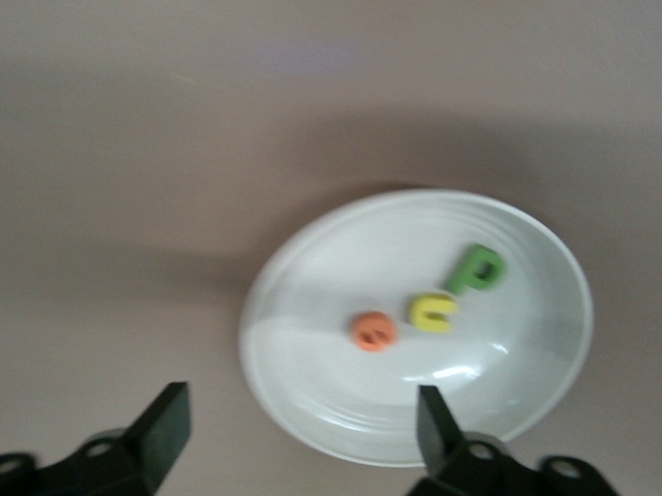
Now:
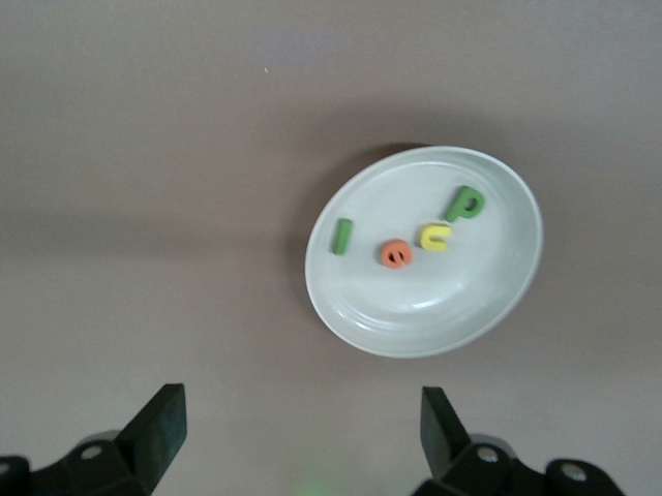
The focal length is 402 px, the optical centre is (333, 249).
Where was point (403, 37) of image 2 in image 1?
[386, 25]
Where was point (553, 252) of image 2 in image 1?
[607, 339]
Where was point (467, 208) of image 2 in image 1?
[479, 275]
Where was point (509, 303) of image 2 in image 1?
[538, 408]
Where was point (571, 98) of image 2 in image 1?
[648, 122]
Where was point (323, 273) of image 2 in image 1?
[272, 352]
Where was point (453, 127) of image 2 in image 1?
[462, 160]
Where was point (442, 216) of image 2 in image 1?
[443, 284]
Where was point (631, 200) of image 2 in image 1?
out of view
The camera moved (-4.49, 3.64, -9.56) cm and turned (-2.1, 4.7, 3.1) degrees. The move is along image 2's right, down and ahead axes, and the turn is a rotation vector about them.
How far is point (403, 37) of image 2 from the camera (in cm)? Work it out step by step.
Same point in image 1: (386, 25)
Lens distortion: small
With the camera's turn undone = (386, 25) rotated by (2.1, -4.7, -3.1) degrees = (341, 5)
Disparity in x = 341 − 403 = -62 px
Pixels from centre = 341 − 333 = 8 px
Depth = (focal length × move right − pixels from centre × move ahead) ÷ disparity = (402 × (-4.49) − 8 × (-9.56)) ÷ (-62) = (-1804.98 − (-76.48)) ÷ (-62) = -1728.5 ÷ (-62) = 27.9 cm
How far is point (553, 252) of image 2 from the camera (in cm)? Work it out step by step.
Same point in image 1: (607, 339)
Lens distortion: small
With the camera's turn undone = (607, 339) rotated by (2.1, -4.7, -3.1) degrees = (563, 306)
Disparity in y = 306 − 252 = 54 px
Pixels from centre = 306 − 249 = 57 px
Depth = (focal length × move down − pixels from centre × move ahead) ÷ disparity = (402 × 3.64 − 57 × (-9.56)) ÷ 54 = (1463.28 − (-544.92)) ÷ 54 = 2008.2 ÷ 54 = 37.2 cm
